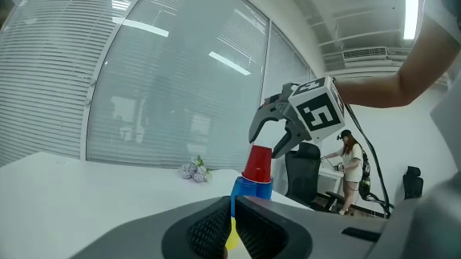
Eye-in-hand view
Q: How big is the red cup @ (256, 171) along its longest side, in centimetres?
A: around 8.0cm
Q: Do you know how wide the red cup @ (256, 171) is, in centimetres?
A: around 5.4cm
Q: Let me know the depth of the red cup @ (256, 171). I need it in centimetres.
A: around 25.6cm
